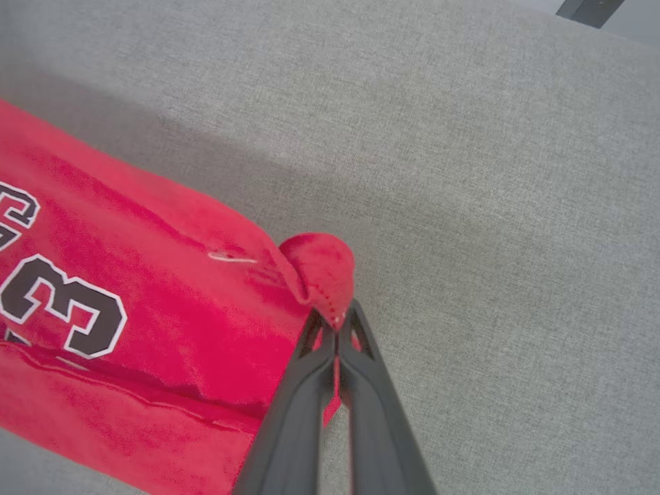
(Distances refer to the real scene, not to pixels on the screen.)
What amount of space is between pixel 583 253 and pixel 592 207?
32 millimetres

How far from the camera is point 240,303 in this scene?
187mm

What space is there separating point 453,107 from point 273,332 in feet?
0.608

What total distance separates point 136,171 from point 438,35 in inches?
8.78

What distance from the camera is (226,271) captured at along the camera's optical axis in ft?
0.618

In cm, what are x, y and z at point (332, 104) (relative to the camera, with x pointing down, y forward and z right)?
(-9.5, 22.6, 0.2)

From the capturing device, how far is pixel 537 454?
0.194 m

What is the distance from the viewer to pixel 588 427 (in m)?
0.193

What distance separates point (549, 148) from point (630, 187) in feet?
0.195

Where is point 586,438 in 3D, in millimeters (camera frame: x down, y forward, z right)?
(113, 193, 150)

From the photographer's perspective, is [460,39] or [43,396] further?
[460,39]

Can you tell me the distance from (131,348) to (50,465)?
0.367 feet

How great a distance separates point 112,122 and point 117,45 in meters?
0.062

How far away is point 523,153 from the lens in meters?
0.220

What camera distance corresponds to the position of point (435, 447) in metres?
0.198

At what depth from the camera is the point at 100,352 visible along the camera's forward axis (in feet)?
0.629

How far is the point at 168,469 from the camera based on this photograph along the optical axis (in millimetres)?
176

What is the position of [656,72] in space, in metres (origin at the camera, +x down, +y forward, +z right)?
(-0.129, 0.236, 0.241)

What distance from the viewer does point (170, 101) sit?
0.752 feet
